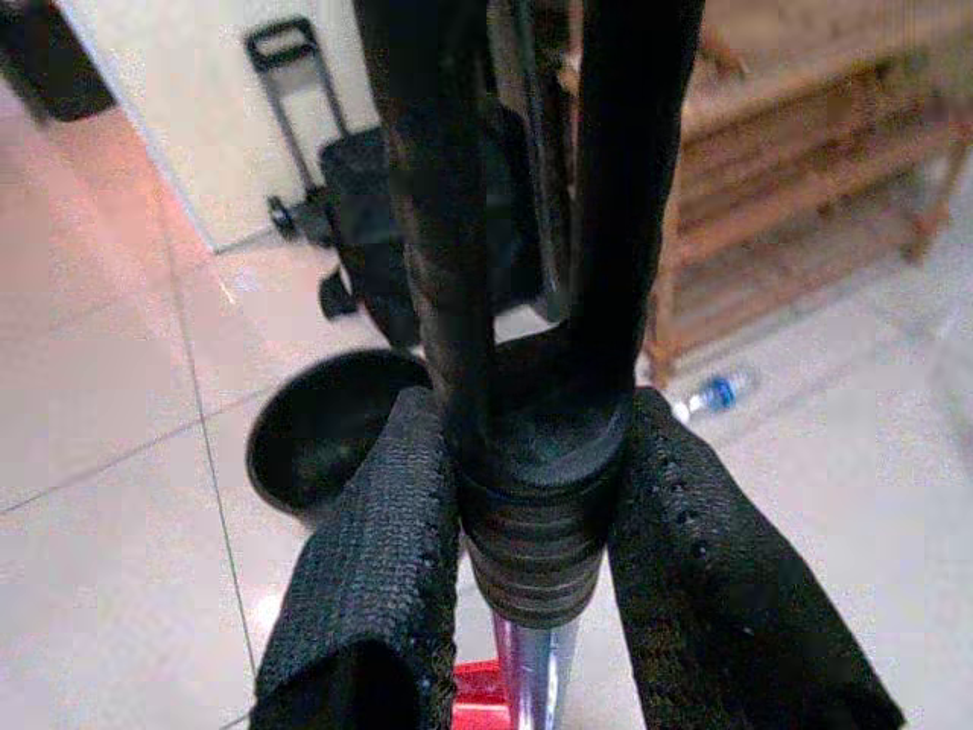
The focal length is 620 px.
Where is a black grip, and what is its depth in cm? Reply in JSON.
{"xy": [265, 61], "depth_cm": 125.7}
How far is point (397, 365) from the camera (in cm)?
79.5
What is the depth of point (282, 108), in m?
1.321
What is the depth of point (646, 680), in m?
0.073
